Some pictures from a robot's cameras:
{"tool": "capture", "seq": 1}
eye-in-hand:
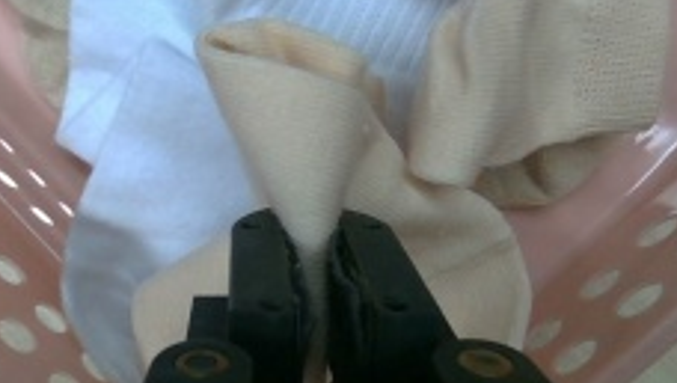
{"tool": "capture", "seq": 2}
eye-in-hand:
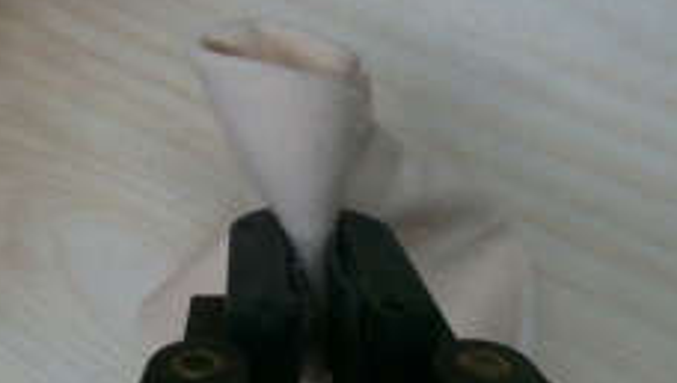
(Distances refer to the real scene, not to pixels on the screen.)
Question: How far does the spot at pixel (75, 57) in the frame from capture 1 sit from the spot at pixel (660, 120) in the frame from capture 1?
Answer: 13.2 cm

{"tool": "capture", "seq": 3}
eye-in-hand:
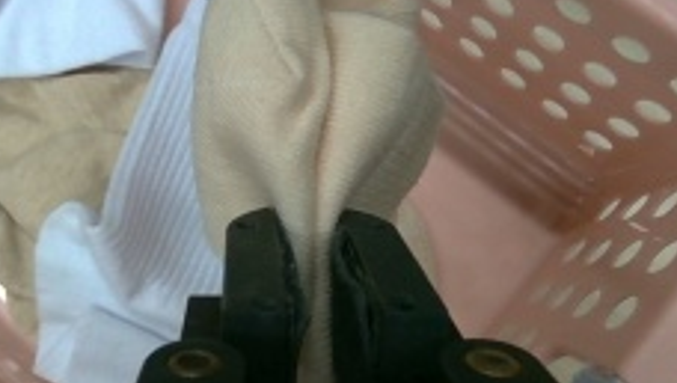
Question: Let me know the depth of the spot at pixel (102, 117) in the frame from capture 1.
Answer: 13.8 cm

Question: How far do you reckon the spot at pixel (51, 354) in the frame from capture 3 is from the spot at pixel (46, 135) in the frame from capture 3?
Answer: 7.2 cm

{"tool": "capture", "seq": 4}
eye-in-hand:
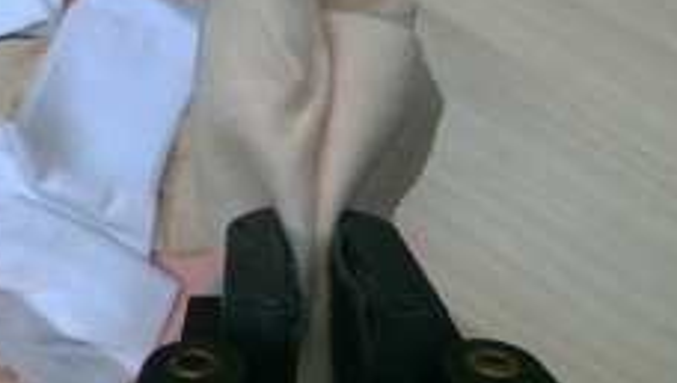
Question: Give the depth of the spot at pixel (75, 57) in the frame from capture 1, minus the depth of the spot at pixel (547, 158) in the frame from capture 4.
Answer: -16.0 cm

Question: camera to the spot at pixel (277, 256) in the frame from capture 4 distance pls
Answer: 8.8 cm

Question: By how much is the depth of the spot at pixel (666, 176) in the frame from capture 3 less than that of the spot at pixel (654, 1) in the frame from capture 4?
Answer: 14.0 cm

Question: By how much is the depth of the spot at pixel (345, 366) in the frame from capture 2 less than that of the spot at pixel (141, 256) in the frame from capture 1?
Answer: 6.0 cm

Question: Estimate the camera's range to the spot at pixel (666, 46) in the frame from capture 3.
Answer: 14.5 cm

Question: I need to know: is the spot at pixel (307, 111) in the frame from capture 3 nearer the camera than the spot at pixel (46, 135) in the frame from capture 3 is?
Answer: yep

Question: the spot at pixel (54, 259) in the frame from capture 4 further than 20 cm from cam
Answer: yep

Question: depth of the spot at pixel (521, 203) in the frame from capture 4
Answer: 29.5 cm

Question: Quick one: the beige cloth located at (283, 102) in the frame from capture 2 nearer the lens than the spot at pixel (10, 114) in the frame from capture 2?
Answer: yep

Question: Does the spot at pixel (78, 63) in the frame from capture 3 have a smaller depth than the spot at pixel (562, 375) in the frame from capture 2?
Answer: nope

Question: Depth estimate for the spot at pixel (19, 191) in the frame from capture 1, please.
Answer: 15.4 cm

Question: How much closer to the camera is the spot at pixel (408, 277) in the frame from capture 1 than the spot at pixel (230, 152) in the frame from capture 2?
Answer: 6.7 cm

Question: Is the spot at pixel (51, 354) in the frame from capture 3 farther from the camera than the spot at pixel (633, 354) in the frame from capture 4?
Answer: nope

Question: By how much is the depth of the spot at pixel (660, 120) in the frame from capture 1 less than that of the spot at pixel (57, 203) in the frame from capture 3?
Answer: 3.4 cm

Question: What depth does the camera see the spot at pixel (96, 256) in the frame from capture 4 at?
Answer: 27.0 cm

